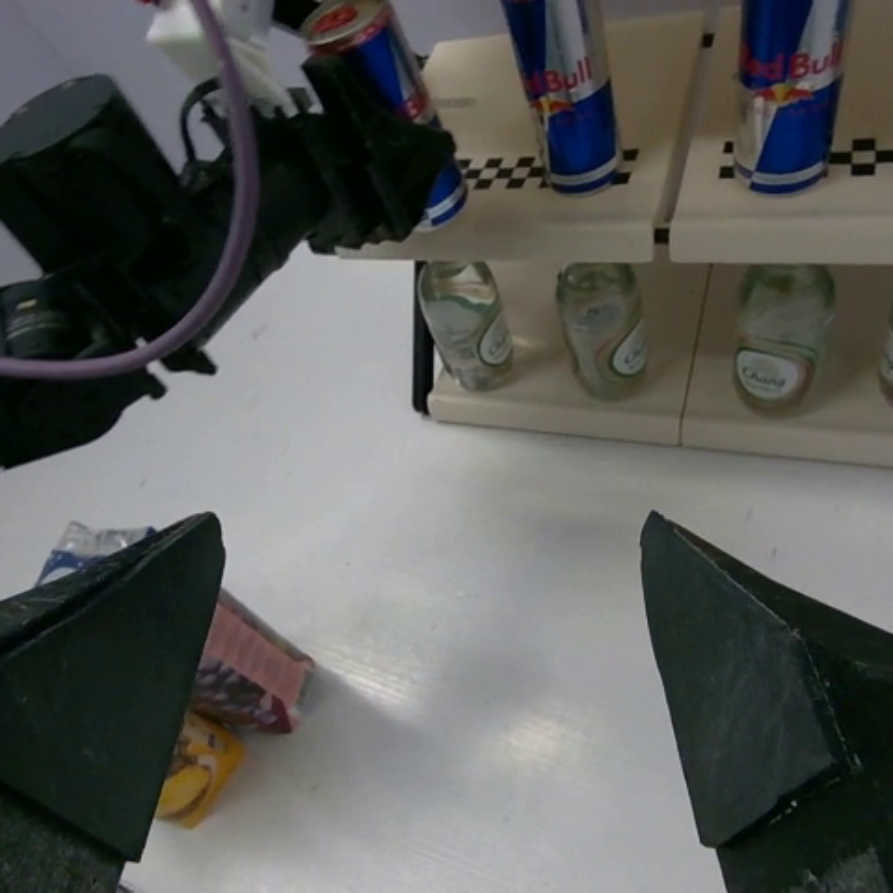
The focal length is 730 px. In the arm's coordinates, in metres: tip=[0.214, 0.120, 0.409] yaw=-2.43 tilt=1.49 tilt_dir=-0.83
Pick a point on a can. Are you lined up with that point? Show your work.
Can: at (384, 86)
Where the gripper would land if it went straight down: (639, 822)
Offset right in the image ≈ -0.059 m
Offset up in the image ≈ 0.318 m
Image right, in the arm's axes = (cos(yaw), sin(yaw)) = (cos(-2.43), sin(-2.43)) = (-0.757, -0.653)
Image up, in the arm's axes = (-sin(yaw), cos(yaw)) = (0.653, -0.757)
Move = offset right * image right + offset up * image up = -0.059 * (-0.757, -0.653) + 0.318 * (0.653, -0.757) = (0.252, -0.202) m
Target = tip + move = (0.214, 0.120) + (0.252, -0.202) = (0.466, -0.082) m
Distance to move = sqrt(0.252^2 + (-0.202)^2) = 0.323 m
Lined up (within 0.02 m)? 0.323 >= 0.02, so no
